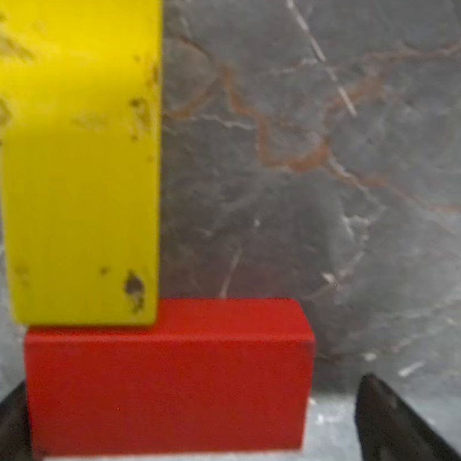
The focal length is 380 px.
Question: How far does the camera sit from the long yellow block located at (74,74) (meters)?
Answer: I'd estimate 0.061 meters.

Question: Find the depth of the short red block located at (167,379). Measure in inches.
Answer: Looks like 3.0 inches.

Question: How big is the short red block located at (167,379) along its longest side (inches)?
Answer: It's about 2.3 inches long.

